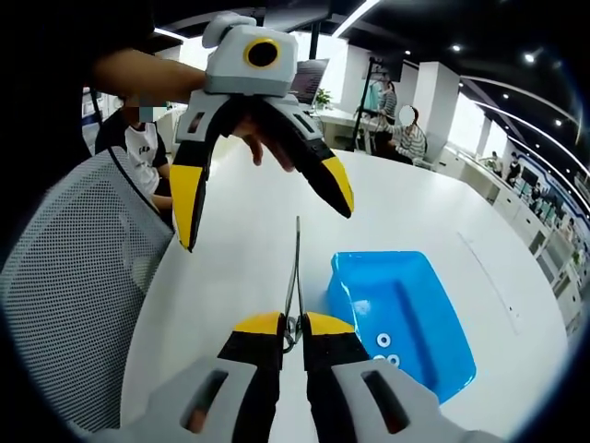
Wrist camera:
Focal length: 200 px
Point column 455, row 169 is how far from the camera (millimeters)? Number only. 2214
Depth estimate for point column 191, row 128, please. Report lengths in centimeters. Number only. 10.8
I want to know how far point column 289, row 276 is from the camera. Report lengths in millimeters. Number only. 223
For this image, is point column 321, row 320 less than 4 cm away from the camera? no
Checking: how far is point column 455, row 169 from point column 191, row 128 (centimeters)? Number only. 343.1
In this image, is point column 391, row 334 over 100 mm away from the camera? yes
